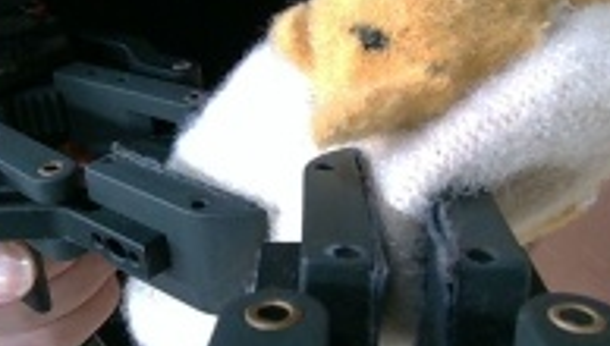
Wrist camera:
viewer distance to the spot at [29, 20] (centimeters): 19.7
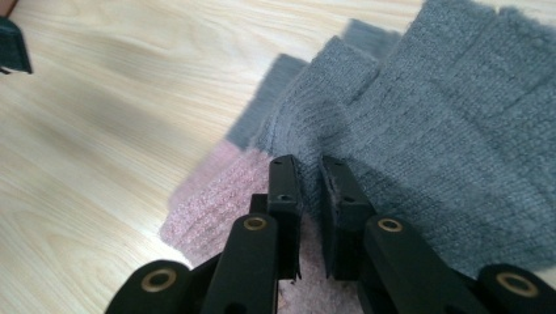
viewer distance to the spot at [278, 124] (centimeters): 14.4
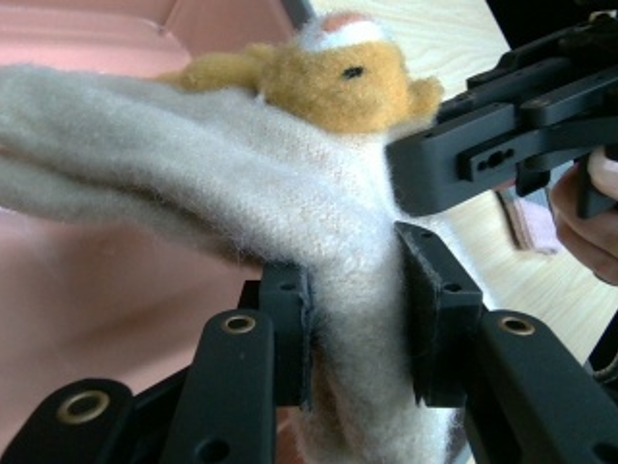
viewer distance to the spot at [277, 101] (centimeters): 9.8
